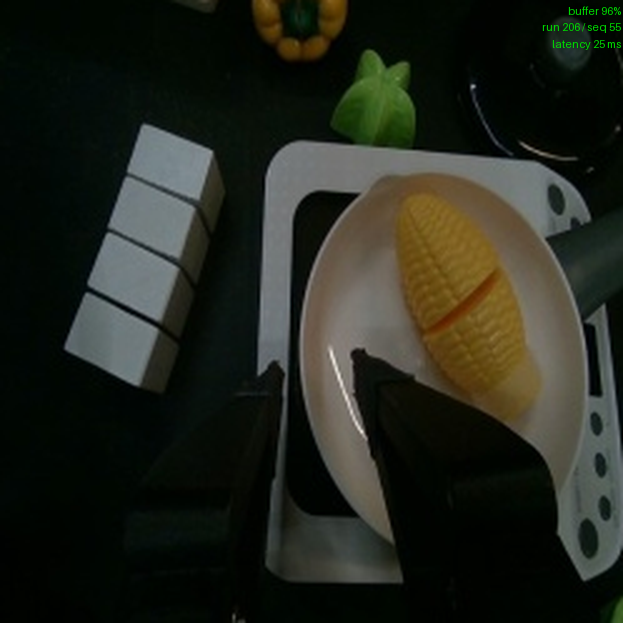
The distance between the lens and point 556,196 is 199 millimeters.
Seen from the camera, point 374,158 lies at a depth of 193 millimeters.
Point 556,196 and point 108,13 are 261 millimeters apart.
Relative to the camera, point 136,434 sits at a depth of 191 millimeters.
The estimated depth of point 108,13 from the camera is 228 millimeters.
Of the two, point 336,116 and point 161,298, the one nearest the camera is point 161,298.
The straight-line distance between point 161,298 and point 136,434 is 57 millimeters.
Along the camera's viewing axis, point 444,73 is 238 millimeters out.
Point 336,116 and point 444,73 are 74 millimeters apart.
